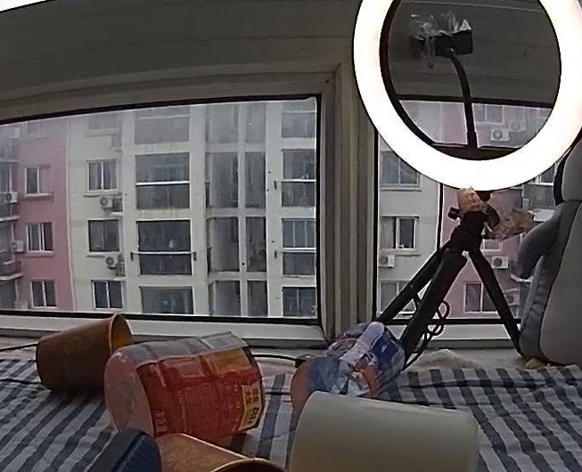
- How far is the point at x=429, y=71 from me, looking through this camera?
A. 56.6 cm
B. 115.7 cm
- A
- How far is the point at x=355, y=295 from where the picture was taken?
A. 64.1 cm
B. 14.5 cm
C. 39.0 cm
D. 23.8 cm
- A
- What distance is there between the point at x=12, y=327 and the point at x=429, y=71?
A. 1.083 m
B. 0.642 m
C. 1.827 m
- B
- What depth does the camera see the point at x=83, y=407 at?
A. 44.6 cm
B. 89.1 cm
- A
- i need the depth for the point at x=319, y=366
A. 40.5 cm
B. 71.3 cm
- A
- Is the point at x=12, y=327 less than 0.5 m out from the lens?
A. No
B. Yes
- A
